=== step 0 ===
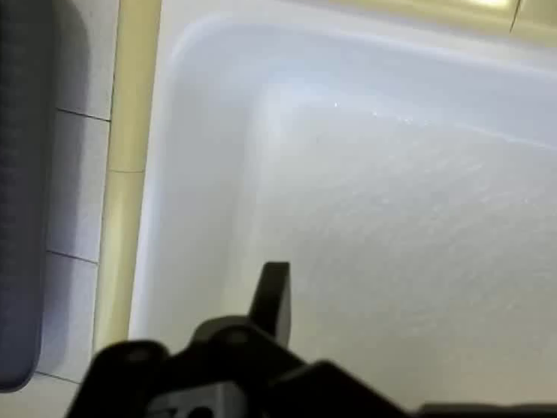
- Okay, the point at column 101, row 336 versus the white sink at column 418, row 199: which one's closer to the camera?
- the point at column 101, row 336
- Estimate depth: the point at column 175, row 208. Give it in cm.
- It's roughly 45.8 cm from the lens.
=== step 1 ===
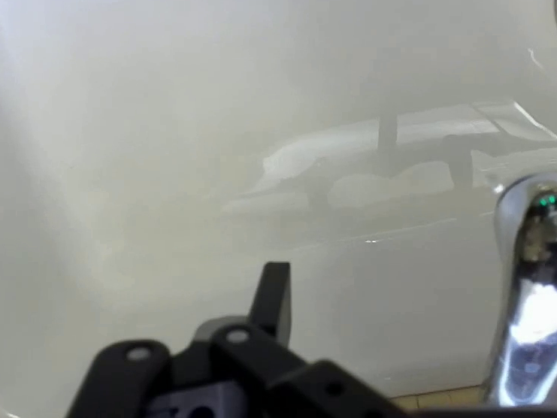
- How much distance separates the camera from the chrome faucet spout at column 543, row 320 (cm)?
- It's about 14.8 cm away.
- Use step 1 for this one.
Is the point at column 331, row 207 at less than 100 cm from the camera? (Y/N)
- Y
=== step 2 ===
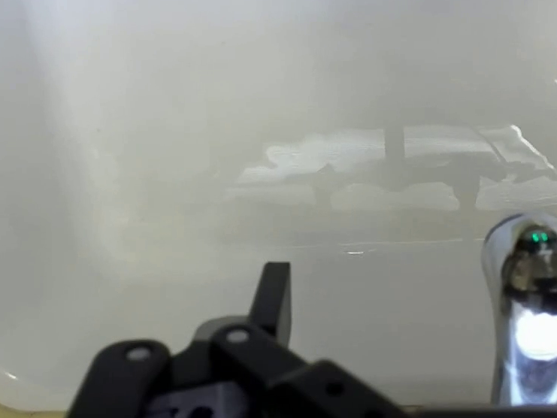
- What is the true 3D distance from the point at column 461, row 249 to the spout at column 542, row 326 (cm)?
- Just about 40.0 cm.
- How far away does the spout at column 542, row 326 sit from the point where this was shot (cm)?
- Roughly 14.9 cm from the viewpoint.
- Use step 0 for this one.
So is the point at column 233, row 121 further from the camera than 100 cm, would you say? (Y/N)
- N
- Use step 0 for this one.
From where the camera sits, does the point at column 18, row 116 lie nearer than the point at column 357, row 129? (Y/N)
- Y
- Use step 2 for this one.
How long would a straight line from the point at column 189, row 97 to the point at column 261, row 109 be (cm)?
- Around 6.8 cm, point to point.
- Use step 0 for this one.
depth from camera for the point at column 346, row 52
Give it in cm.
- 45.5 cm.
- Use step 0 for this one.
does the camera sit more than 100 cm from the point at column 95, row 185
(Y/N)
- N
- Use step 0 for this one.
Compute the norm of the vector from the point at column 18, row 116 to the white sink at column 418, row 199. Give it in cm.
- I get 35.1 cm.
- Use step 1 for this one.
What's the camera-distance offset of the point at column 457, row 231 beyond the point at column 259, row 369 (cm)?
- 42.2 cm.
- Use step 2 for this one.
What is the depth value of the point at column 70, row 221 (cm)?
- I'd estimate 54.4 cm.
